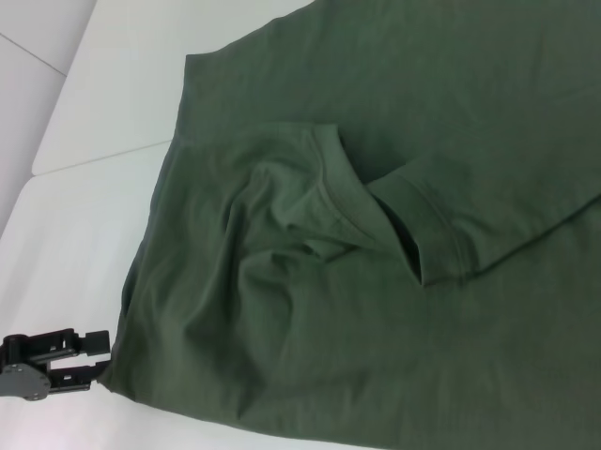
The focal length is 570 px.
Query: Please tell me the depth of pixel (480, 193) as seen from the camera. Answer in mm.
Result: Approximately 339 mm.
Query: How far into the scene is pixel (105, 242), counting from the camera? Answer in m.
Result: It's roughly 0.647 m from the lens.
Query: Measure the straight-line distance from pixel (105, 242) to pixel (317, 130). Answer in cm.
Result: Just about 31.4 cm.
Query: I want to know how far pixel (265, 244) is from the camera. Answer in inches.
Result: It's roughly 18.5 in from the lens.
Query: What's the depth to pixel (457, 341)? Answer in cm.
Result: Close to 32.6 cm.
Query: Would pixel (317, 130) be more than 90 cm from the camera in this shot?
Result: no
